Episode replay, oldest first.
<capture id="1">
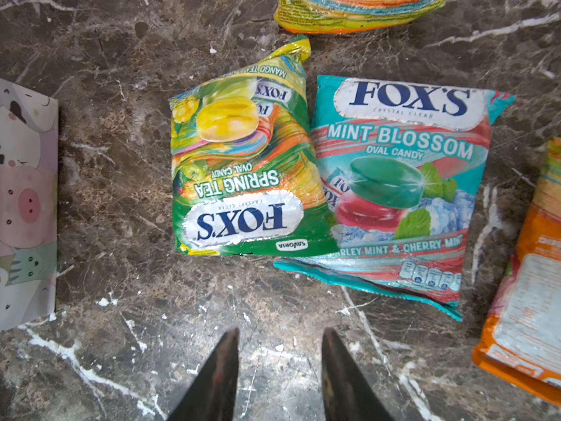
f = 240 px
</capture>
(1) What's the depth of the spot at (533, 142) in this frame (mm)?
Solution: 176
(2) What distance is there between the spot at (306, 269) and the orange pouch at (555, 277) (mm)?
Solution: 153
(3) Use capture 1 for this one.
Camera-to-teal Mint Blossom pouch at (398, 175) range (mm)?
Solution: 158
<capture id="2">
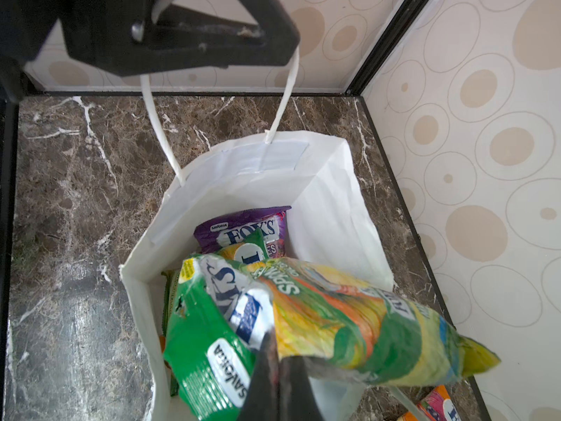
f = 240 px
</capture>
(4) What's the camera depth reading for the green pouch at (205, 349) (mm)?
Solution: 90
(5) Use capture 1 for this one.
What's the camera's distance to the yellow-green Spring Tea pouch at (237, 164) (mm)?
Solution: 172
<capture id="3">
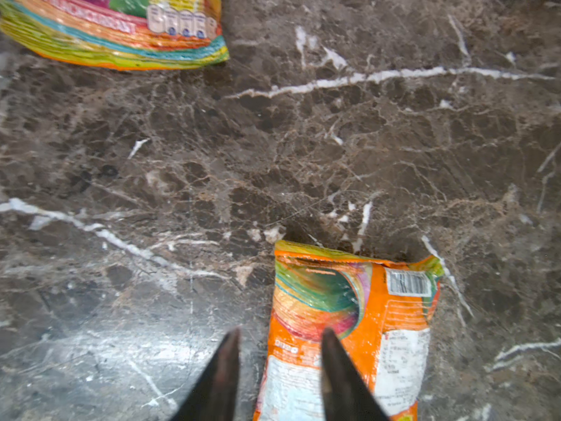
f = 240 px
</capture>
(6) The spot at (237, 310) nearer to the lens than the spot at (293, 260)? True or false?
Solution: false
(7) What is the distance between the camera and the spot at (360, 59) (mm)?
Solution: 178
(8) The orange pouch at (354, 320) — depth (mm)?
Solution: 149
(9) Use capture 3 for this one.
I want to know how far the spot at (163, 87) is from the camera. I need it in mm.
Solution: 159
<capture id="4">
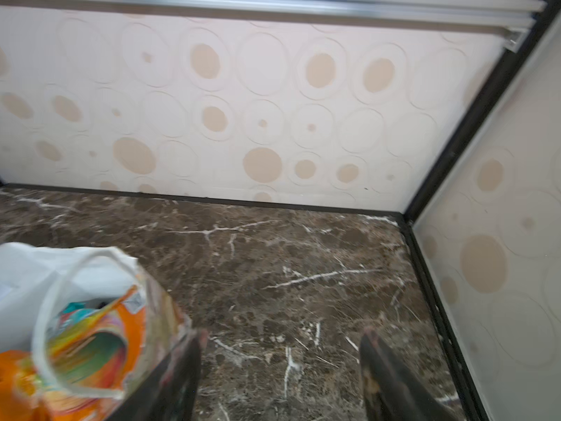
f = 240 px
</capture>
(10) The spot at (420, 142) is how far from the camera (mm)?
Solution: 540
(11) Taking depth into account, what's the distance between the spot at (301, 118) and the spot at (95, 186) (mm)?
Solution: 628
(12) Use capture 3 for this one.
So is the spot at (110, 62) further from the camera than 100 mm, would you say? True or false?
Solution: true
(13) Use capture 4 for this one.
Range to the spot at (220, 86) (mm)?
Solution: 481
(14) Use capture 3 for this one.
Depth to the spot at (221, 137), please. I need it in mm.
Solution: 167
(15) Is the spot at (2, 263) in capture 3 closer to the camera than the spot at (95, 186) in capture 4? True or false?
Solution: true
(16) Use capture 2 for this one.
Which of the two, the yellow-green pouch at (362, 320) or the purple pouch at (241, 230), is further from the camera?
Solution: purple pouch
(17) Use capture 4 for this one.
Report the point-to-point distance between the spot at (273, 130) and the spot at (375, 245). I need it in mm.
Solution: 361
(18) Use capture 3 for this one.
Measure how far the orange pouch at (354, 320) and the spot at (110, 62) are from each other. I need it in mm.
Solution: 215
